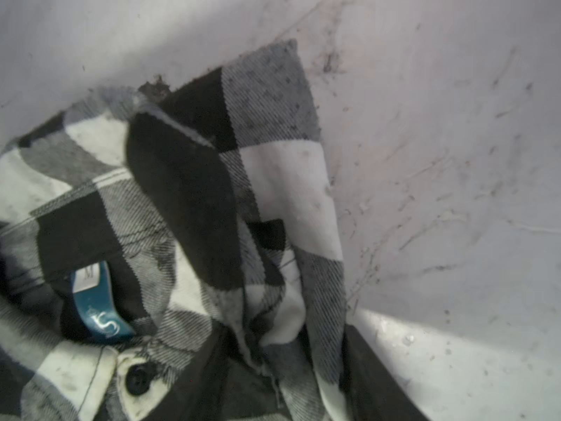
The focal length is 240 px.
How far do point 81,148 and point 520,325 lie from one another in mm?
172

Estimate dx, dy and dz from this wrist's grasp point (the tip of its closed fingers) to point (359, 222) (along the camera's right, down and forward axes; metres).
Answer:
(0.034, -0.043, 0.006)

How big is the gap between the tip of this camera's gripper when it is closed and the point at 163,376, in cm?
6.1

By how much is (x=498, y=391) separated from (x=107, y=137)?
0.173m

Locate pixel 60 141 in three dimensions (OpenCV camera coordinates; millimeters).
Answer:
(-78, -23, 84)

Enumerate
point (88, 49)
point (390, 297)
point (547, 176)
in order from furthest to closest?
1. point (88, 49)
2. point (390, 297)
3. point (547, 176)

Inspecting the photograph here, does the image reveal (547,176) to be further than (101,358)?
No

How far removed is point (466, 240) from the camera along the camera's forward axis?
8.9cm

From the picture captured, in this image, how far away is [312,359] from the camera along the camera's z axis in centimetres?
9.4

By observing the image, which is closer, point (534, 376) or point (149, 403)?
point (534, 376)

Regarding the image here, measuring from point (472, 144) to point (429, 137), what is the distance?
1.4 centimetres

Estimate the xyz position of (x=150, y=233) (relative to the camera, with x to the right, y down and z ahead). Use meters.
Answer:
(-0.057, 0.009, 0.104)

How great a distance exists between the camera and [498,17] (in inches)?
2.86

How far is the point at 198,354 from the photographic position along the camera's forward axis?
0.259ft

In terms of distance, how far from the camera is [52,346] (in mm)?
118

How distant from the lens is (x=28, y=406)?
0.409 feet

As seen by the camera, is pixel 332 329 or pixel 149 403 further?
pixel 149 403

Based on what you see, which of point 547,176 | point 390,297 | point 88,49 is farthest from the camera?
point 88,49

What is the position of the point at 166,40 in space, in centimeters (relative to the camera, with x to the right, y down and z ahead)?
(-5.6, -7.9, 11.5)

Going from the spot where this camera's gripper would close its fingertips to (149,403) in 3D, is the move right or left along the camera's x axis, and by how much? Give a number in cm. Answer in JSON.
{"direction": "left", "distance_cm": 6.2}

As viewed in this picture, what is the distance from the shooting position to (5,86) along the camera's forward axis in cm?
16.7

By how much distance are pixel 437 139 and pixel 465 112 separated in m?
0.011

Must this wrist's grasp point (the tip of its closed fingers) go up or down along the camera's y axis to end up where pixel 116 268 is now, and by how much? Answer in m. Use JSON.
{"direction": "up", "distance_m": 0.023}

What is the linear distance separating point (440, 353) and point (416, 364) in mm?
11

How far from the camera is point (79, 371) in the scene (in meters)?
0.117

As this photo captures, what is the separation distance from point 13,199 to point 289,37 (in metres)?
0.138

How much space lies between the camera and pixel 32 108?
0.161 metres
